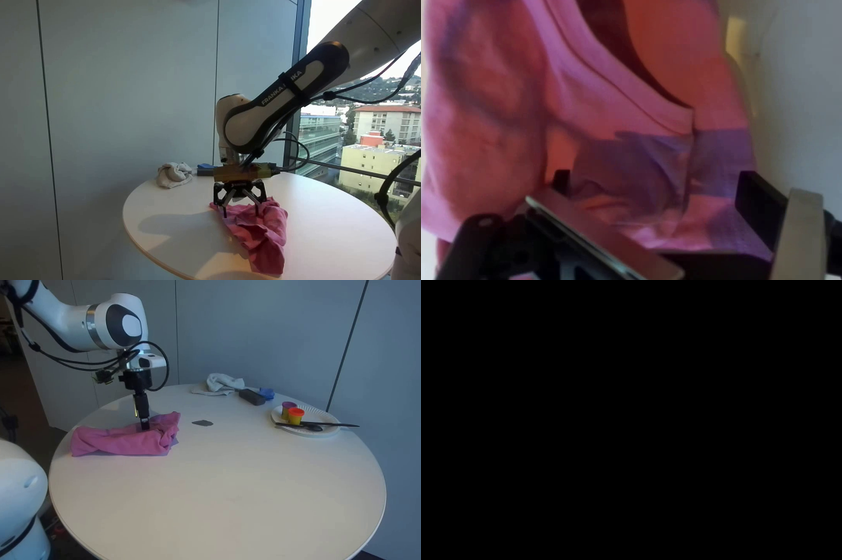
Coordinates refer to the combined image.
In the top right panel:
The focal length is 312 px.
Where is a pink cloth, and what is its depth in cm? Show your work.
Location: (599, 110)
Edge pixels: (424, 124), (745, 117)
Apparent span = sqrt((745 - 424)**2 + (124 - 117)**2) = 321 px
Physical span ~ 15.5 cm
Depth = focal length * physical span / apparent span = 312 * 15.5 / 321 = 15.1 cm
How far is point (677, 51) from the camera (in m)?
0.148
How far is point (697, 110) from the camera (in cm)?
15.3
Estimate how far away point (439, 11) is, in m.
0.139
